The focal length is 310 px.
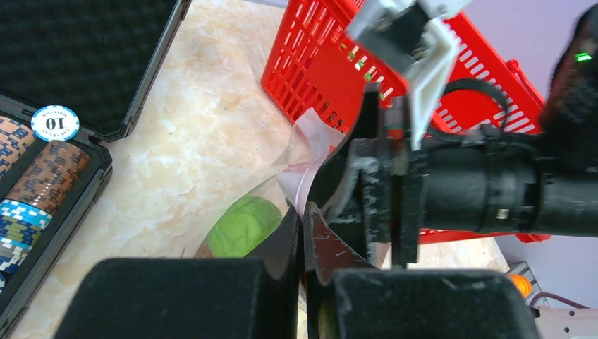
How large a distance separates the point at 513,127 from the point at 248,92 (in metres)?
0.494

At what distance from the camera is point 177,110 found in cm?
45.2

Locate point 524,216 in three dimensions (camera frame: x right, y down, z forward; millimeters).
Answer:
(113, 24, 154)

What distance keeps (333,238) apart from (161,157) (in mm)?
374

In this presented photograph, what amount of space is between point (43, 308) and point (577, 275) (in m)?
0.917

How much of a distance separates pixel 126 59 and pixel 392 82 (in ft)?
0.994

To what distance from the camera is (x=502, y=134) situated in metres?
0.162

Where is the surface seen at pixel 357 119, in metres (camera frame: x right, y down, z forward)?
(0.037, -0.035, 0.211)

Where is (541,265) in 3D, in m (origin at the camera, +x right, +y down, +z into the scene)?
(0.551, 0.221, 0.698)

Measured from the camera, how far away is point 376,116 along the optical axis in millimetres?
208

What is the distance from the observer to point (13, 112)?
0.302 metres

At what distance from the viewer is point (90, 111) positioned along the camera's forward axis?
1.109 feet

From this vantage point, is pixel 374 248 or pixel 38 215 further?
pixel 38 215

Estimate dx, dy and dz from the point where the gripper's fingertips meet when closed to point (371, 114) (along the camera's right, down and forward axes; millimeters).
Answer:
(46, -57, 58)

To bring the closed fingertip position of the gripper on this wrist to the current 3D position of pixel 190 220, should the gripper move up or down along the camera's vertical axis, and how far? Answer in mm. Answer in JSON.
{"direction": "down", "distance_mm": 47}

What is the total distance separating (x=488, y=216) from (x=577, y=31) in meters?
0.088

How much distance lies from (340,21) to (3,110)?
14.31 inches

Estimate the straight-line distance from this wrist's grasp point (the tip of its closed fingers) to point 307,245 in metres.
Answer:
0.055

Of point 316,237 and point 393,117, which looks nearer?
point 316,237

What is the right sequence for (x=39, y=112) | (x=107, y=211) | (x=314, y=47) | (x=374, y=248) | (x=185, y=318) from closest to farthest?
(x=185, y=318) < (x=374, y=248) < (x=39, y=112) < (x=107, y=211) < (x=314, y=47)

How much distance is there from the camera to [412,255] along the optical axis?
171 millimetres

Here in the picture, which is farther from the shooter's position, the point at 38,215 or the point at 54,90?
the point at 54,90

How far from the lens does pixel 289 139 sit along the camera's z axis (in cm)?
53.2

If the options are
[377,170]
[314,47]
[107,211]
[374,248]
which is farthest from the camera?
[314,47]

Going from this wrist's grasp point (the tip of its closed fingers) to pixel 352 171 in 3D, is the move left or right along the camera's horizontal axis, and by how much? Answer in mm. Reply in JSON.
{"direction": "right", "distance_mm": 22}

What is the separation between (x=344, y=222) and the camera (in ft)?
0.508

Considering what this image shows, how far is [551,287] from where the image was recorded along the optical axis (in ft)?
2.261
